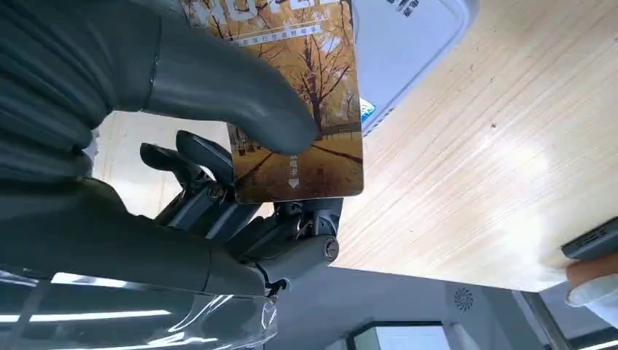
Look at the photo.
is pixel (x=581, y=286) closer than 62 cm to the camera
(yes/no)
yes

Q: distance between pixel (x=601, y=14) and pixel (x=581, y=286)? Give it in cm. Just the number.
39.8

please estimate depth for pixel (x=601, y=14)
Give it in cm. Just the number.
16.3

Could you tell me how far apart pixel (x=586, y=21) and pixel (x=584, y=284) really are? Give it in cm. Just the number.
39.5

